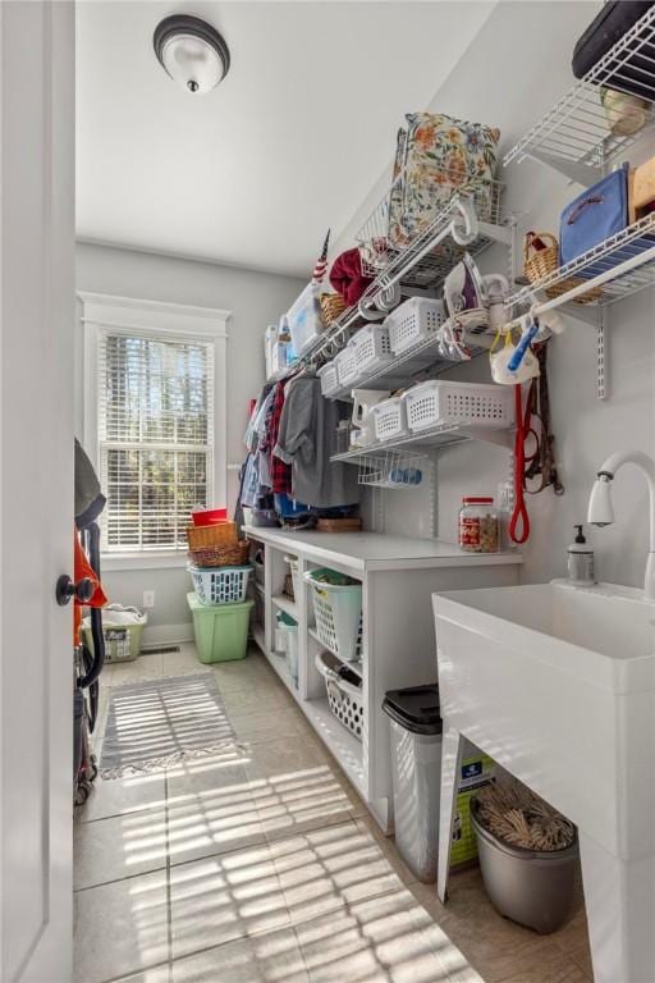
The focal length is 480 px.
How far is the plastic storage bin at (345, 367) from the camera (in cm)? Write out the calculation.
Endpoints: (346, 345), (352, 382)
Actual size ≈ 17.4 cm
Size in pixels = sqrt((352 - 346)^2 + (382 - 345)^2) = 37 px
Depth = focal length * actual size / size in pixels = 480 * 17.4 / 37 = 225.7 cm
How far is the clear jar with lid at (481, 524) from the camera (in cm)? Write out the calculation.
Endpoints: (478, 496), (478, 552)
Actual size ≈ 19.3 cm
Size in pixels = 552 - 496 = 56 px
Depth = focal length * actual size / size in pixels = 480 * 19.3 / 56 = 165.4 cm
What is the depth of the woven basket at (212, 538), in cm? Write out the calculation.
Endpoints: (187, 539), (237, 534)
Actual size ≈ 34.1 cm
Size in pixels = sqrt((237 - 187)^2 + (539 - 534)^2) = 50 px
Depth = focal length * actual size / size in pixels = 480 * 34.1 / 50 = 327.4 cm
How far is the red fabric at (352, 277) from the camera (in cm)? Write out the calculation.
Endpoints: (339, 254), (358, 300)
Actual size ≈ 22.8 cm
Size in pixels = sqrt((358 - 339)^2 + (300 - 254)^2) = 50 px
Depth = focal length * actual size / size in pixels = 480 * 22.8 / 50 = 218.9 cm
